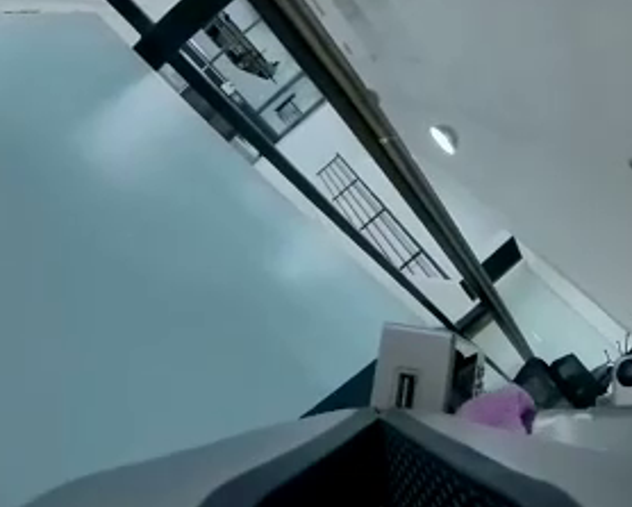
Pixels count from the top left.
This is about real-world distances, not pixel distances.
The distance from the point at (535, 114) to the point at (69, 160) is 4.3 metres.
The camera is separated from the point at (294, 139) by 7.5 metres.
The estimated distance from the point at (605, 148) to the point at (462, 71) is 2.0 metres.
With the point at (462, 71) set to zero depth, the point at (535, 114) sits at -0.5 metres.
